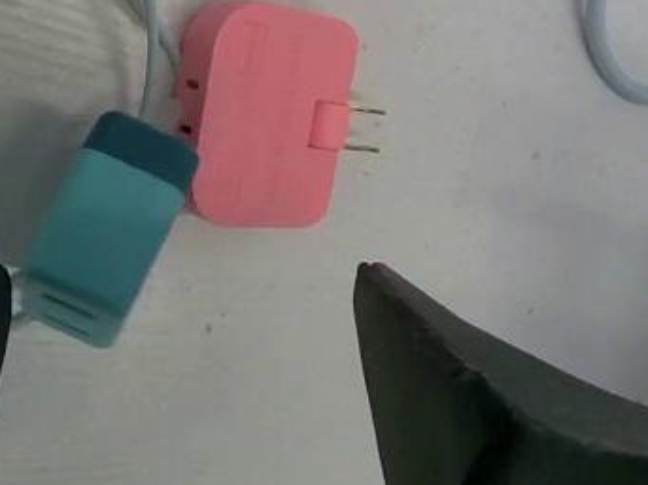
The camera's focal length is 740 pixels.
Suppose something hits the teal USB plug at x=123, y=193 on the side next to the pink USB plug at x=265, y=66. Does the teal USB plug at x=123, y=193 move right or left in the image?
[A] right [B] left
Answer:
B
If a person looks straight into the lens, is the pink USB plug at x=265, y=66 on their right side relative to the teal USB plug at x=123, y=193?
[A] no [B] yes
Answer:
A
